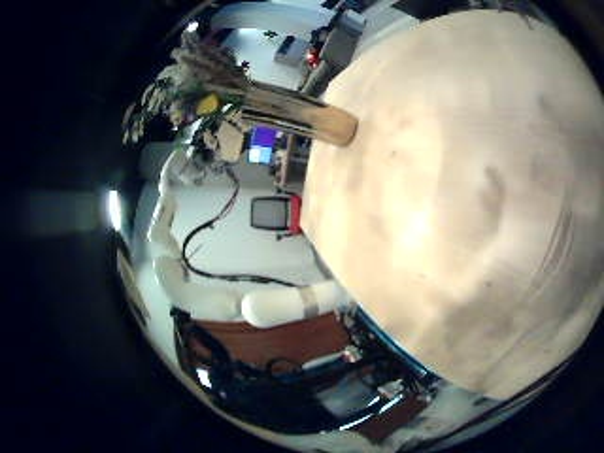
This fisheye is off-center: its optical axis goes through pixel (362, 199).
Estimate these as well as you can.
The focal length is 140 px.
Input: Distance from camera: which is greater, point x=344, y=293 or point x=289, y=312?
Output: That would be point x=344, y=293.
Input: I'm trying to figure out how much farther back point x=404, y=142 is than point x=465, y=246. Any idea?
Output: Roughly 8.6 centimeters farther from the camera.
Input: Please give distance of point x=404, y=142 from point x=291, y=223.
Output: The distance is about 174.5 centimeters.
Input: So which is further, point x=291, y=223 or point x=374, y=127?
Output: Point x=291, y=223, it's more distant.
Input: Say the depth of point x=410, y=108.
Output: Roughly 23.0 centimeters from the viewpoint.
